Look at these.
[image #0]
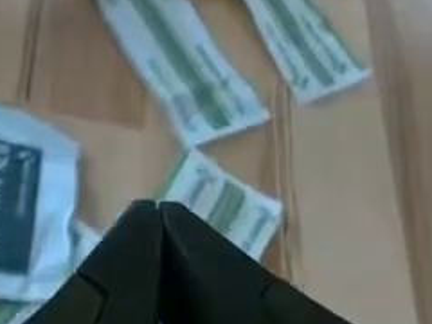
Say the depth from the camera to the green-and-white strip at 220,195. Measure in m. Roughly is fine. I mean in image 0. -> 0.18
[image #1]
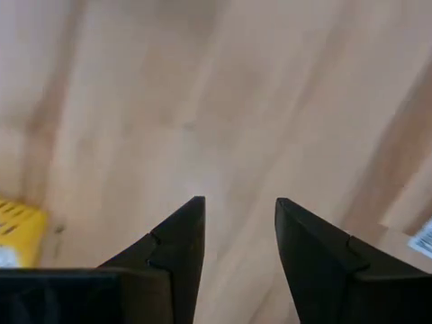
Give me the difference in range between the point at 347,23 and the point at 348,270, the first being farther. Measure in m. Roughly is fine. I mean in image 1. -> 0.13
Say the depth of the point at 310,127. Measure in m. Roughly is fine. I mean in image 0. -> 0.21
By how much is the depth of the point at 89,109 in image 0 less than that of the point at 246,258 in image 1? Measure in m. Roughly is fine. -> 0.09
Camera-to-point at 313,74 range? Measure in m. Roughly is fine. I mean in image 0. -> 0.22
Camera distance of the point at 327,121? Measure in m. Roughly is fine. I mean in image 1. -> 0.21
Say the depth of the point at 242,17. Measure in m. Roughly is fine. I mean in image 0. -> 0.21
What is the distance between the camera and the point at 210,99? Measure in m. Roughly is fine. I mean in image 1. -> 0.21
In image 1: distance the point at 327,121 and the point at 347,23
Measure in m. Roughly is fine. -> 0.07
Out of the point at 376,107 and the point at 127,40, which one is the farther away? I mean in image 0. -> point at 376,107
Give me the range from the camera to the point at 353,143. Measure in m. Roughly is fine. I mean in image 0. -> 0.21
